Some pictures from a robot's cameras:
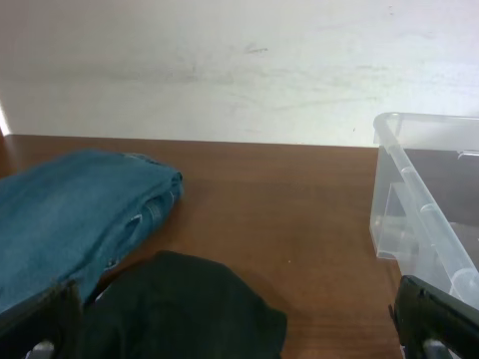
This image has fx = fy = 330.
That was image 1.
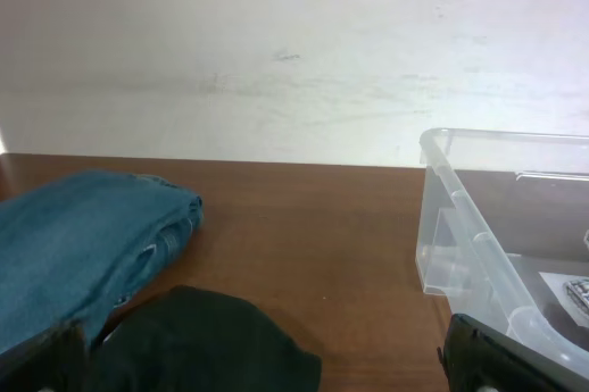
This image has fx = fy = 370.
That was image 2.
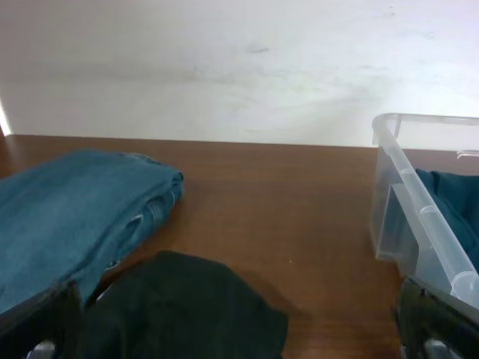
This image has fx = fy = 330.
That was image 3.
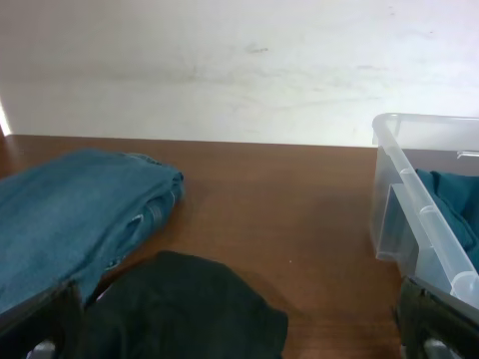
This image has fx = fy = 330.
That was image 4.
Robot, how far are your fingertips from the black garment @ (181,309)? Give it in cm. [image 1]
17.4

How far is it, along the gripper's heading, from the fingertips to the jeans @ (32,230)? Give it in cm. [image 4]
18.0

